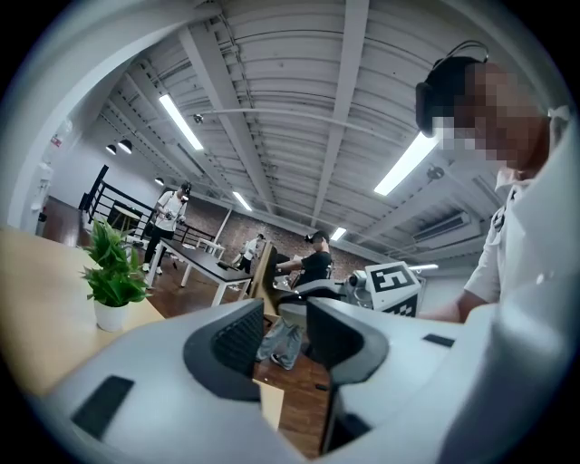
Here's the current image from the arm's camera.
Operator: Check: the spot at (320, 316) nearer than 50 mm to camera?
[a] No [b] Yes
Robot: [a] No
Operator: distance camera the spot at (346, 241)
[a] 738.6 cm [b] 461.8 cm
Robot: [b] 461.8 cm
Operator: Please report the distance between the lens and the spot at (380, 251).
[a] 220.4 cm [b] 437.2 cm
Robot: [b] 437.2 cm
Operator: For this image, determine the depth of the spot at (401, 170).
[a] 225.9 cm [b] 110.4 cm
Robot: [b] 110.4 cm
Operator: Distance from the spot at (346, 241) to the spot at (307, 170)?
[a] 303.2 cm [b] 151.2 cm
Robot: [a] 303.2 cm
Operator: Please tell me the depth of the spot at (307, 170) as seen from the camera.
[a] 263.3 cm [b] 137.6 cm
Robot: [a] 263.3 cm
